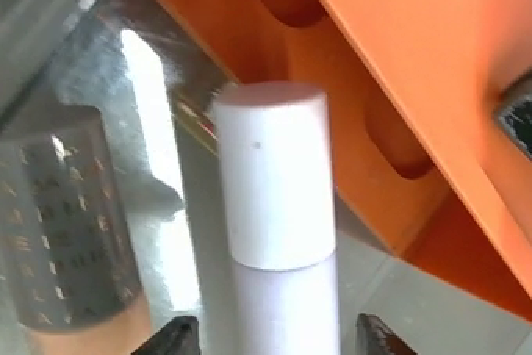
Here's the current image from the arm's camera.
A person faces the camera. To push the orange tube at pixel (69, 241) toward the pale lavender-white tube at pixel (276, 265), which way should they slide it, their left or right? left
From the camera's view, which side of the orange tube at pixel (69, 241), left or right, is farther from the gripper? left
